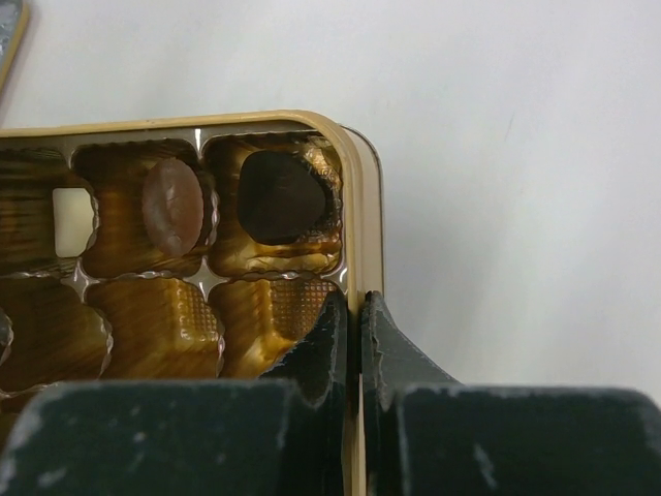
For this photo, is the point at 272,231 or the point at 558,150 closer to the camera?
The point at 272,231 is the nearer one.
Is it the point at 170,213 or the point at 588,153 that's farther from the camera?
I'd go with the point at 588,153.
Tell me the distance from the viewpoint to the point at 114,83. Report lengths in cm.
It's 32.0cm away.
